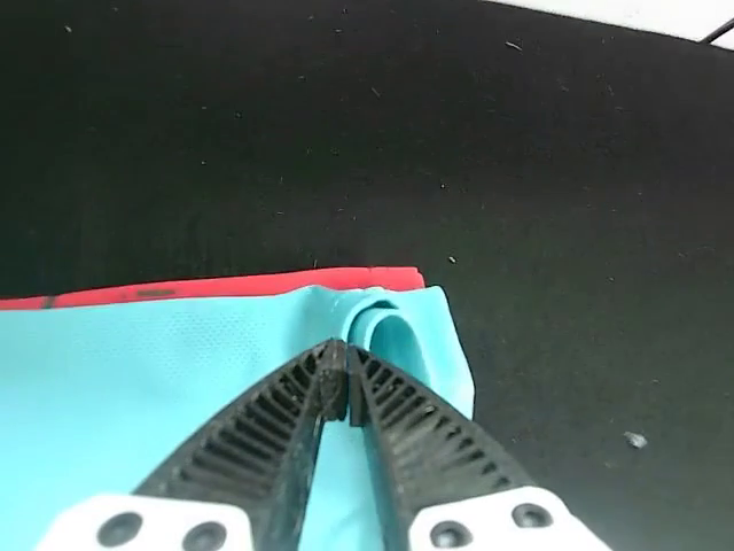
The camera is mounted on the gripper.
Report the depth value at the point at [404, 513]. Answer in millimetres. about 79 mm
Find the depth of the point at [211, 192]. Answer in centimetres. about 20.9 cm
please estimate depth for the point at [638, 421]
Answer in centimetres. about 23.6 cm
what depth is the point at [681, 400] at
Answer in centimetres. about 24.6 cm
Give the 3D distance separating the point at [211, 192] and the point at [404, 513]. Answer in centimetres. about 16.1 cm
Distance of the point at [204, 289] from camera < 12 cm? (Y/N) N
